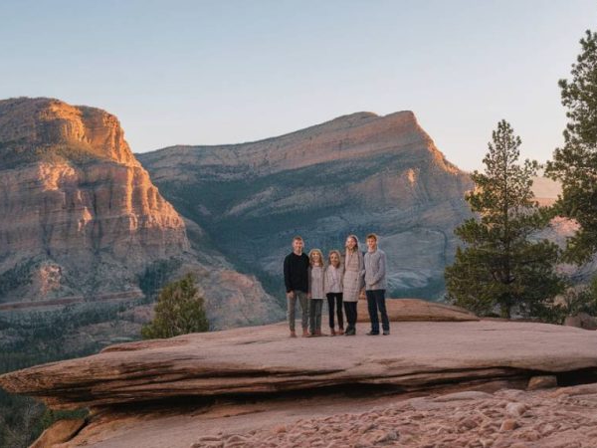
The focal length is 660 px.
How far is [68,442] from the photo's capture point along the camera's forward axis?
1350 cm

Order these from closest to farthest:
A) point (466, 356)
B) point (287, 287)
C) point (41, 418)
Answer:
point (466, 356) < point (287, 287) < point (41, 418)

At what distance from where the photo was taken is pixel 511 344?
13505 millimetres

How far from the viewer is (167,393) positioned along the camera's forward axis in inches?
500

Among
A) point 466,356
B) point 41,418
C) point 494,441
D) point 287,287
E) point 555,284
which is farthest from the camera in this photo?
point 41,418

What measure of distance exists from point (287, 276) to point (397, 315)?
556cm

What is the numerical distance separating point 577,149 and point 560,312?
787 cm

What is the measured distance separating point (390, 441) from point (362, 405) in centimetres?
378

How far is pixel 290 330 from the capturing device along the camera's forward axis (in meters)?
16.9

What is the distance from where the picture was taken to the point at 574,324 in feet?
79.7

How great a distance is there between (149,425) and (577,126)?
20.6 m

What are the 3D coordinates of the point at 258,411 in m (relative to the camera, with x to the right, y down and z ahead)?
(-0.75, 3.51, 12.45)

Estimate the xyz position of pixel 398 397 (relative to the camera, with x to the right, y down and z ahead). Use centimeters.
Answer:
(183, 317, 1202)

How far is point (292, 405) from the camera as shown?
12.4 meters

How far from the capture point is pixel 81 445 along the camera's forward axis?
1280 centimetres

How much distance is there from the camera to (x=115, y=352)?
1452cm

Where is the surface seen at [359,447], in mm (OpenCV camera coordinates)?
(741, 2705, 7995)

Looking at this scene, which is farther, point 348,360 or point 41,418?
point 41,418

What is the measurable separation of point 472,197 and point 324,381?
20324 millimetres

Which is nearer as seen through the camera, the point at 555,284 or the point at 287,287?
the point at 287,287

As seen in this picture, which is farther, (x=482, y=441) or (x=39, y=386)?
(x=39, y=386)

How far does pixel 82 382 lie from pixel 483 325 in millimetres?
10656

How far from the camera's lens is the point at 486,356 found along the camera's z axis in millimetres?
12246
